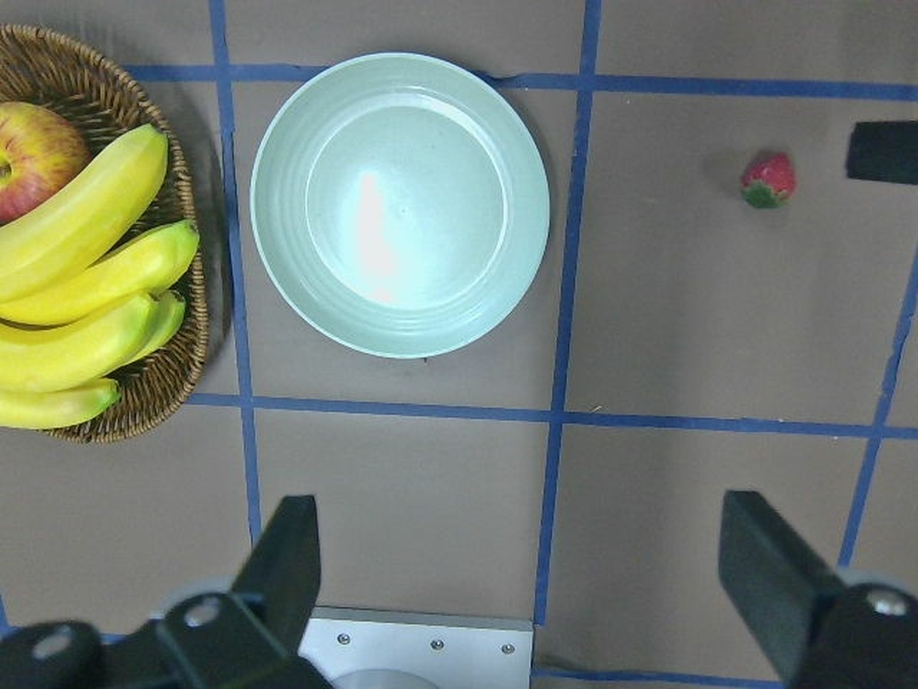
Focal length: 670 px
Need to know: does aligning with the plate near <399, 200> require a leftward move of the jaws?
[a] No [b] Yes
[b]
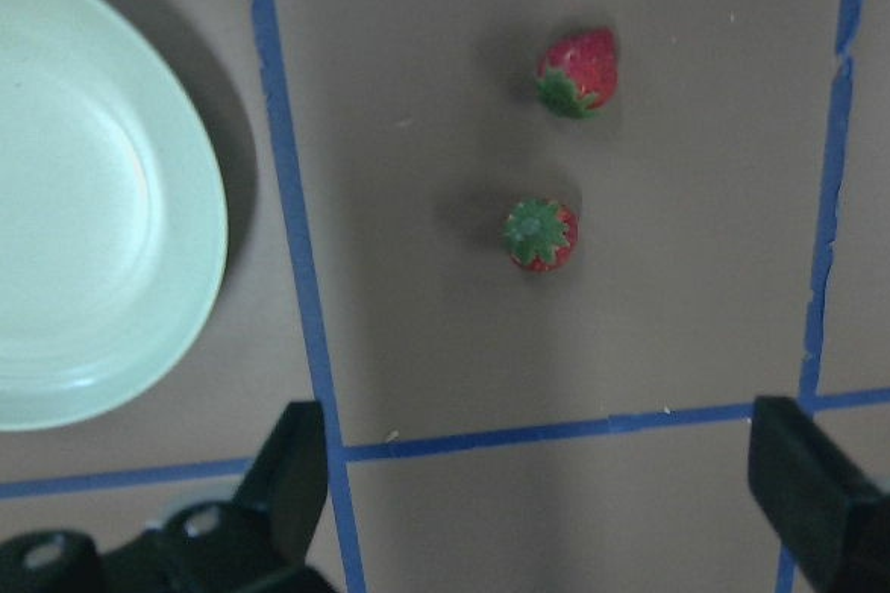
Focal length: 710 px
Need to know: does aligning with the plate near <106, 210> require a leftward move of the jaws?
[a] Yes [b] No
[a]
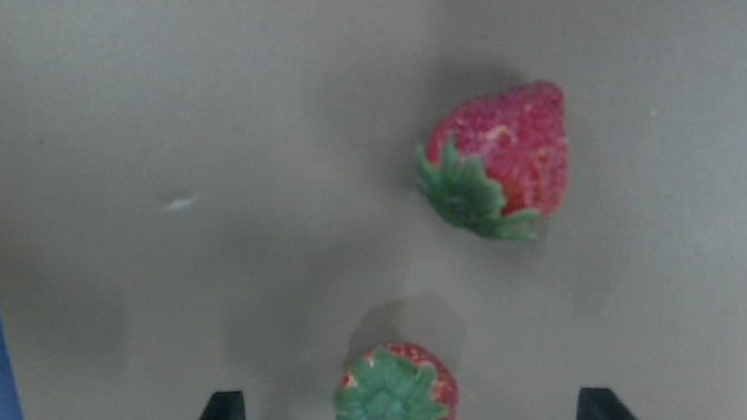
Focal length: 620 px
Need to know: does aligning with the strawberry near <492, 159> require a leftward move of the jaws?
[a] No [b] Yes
[a]
